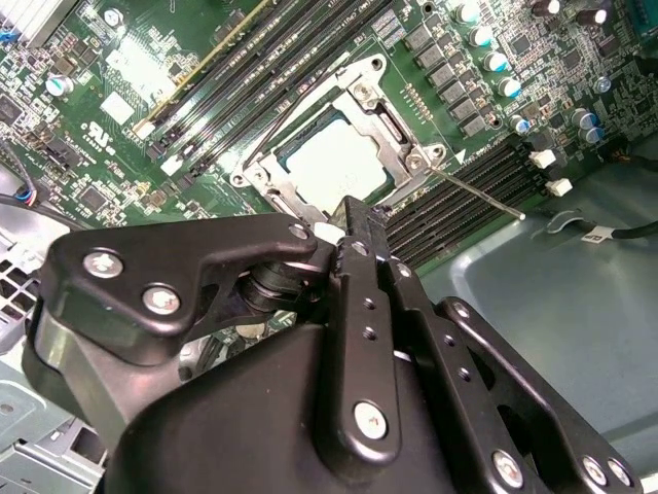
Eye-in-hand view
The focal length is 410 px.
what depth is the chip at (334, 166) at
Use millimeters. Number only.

213

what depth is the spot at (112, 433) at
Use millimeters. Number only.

61

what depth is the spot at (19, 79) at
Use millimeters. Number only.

200

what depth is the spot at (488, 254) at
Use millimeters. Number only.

241

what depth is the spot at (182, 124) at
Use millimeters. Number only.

206

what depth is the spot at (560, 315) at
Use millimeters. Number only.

181

